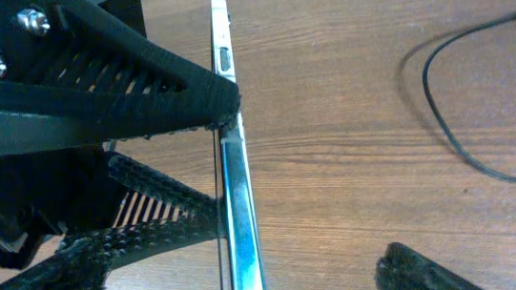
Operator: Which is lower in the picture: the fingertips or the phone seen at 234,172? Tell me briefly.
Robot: In the picture, the fingertips appear lower than the phone seen at 234,172.
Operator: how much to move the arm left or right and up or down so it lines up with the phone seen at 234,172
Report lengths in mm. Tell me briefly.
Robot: Approximately 3 millimetres left and 29 millimetres up.
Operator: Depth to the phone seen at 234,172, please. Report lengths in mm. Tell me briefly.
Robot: 83 millimetres from the camera.
